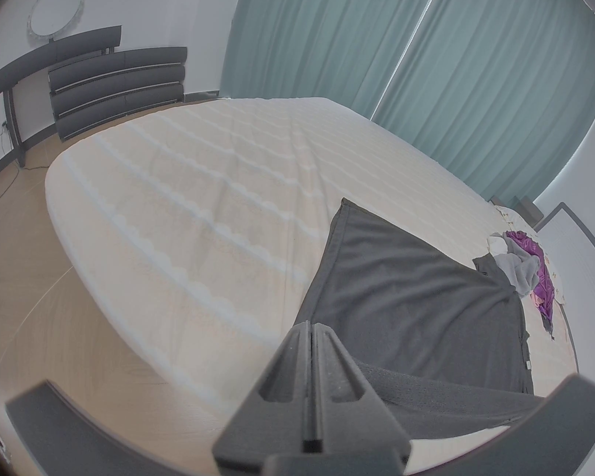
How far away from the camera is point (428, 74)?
0.939 meters

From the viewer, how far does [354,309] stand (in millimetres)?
204

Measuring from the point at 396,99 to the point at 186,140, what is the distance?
62.82 inches

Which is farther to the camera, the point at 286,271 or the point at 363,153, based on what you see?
the point at 363,153

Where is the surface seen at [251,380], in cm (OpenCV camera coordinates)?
(-4.2, 12.5, 14.4)

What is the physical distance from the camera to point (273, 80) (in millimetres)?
1603

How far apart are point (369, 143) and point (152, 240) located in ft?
2.515

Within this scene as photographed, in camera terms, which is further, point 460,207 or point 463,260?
point 460,207

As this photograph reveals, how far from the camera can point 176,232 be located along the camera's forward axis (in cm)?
20.6

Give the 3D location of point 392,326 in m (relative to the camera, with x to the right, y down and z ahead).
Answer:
(0.113, 0.108, 0.201)

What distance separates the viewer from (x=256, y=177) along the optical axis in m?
0.315

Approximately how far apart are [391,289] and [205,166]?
1.135 ft

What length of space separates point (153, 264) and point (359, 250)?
0.258m

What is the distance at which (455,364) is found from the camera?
18.1 centimetres

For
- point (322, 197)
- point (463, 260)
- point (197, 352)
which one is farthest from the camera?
point (463, 260)

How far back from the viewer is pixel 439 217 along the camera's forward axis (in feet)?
1.506

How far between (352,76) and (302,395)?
1877 mm

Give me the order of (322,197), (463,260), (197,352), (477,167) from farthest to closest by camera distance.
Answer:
1. (477,167)
2. (463,260)
3. (322,197)
4. (197,352)

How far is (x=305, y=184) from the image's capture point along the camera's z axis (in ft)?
1.122

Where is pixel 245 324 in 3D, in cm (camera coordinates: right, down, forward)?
(-5.1, 8.3, 17.3)

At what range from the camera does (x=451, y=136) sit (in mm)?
1111

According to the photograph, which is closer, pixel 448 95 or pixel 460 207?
pixel 460 207

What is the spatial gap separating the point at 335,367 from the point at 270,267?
163 mm
